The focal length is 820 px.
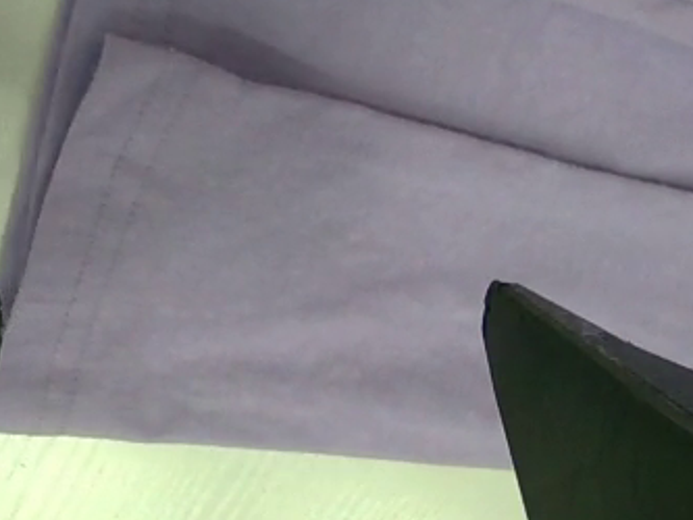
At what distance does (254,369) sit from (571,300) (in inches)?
3.51

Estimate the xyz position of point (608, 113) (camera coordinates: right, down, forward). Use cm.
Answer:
(6.4, -3.7, 20.8)

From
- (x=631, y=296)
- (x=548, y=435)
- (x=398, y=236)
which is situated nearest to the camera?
(x=548, y=435)

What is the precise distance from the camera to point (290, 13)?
0.171 metres

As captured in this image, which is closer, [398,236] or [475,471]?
[398,236]

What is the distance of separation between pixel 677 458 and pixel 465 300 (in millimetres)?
134

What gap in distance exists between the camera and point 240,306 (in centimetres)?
20.2

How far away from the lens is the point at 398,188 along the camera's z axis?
0.200 m

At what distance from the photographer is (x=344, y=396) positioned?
0.225m

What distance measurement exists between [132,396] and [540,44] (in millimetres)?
132

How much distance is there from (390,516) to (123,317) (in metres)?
0.110

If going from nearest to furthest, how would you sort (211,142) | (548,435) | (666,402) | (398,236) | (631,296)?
(666,402) → (548,435) → (211,142) → (398,236) → (631,296)

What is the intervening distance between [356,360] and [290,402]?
0.069 ft

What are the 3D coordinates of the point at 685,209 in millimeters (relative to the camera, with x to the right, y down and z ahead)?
(90, -14, 229)

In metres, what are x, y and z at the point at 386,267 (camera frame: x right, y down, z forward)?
(0.009, 0.002, 0.209)

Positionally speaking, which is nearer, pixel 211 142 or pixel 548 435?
pixel 548 435

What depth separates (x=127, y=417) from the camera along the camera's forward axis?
0.209 meters

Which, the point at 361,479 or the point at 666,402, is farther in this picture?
the point at 361,479

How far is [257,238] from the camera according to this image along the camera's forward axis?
0.637 feet

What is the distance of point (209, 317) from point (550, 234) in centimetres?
9.1

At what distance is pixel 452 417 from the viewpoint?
0.789 ft

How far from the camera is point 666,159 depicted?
0.723ft

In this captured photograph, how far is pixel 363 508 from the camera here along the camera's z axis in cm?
24.9
